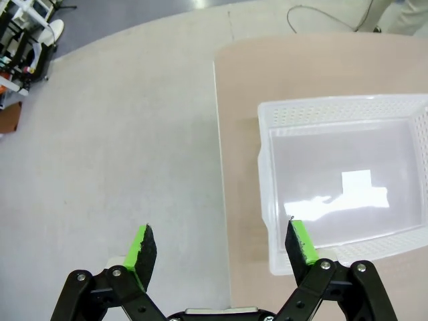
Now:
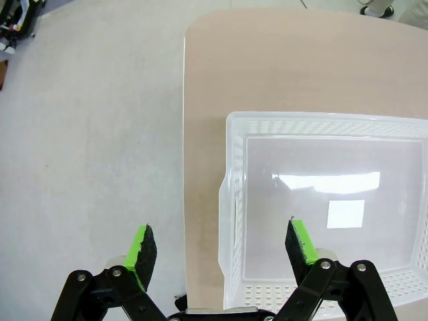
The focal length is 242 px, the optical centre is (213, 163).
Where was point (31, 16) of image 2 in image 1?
[44, 59]
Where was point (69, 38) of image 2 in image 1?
[83, 80]
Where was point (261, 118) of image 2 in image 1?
[284, 107]
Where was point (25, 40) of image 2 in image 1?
[38, 83]
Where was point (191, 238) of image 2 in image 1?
[234, 218]
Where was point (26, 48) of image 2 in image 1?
[39, 91]
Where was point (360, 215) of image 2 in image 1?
[370, 182]
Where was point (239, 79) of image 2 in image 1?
[261, 89]
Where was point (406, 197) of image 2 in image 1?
[405, 165]
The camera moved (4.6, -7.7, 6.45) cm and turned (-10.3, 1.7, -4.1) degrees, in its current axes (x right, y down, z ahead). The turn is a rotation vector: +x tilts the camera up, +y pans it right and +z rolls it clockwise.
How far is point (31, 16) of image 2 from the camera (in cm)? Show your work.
Match in image 1: (44, 59)
Lens distortion: too large to triangulate
Estimated depth ≈ 135.9 cm
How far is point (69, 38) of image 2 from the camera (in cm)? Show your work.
Match in image 1: (83, 80)
Lens distortion: too large to triangulate
Estimated depth ≈ 133.4 cm
